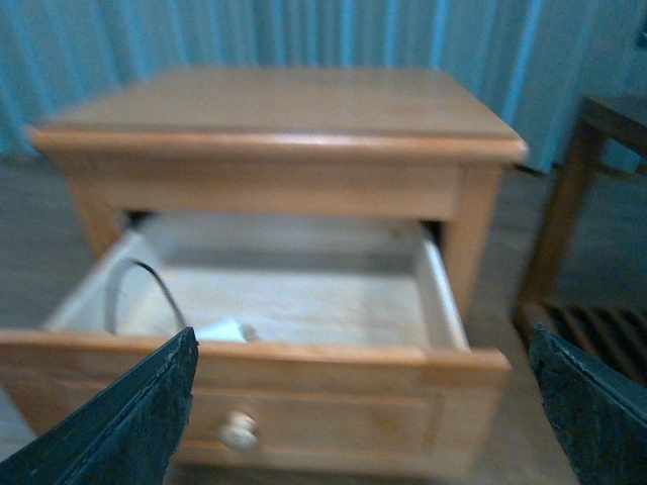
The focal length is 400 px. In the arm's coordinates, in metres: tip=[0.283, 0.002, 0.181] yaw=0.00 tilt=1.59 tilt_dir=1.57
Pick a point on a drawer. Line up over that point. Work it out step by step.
Drawer: at (304, 293)
Going straight down, the gripper lands: below the picture
Offset right in the picture ≈ -0.035 m
Offset up in the picture ≈ 0.318 m
Picture right, in the arm's axes = (cos(yaw), sin(yaw)) = (cos(0.00), sin(0.00)) = (1.000, 0.000)
Picture up, in the arm's axes = (-sin(yaw), cos(yaw)) = (0.000, 1.000)
Move = offset right * picture right + offset up * picture up = -0.035 * (1.000, 0.000) + 0.318 * (0.000, 1.000) = (-0.035, 0.318) m
New position = tip + move = (0.283, 0.002) + (-0.035, 0.318) = (0.248, 0.320) m
Distance to move = sqrt((-0.035)^2 + 0.318^2) = 0.320 m
Lined up before the move (within 0.02 m)? 0.320 >= 0.02, so no
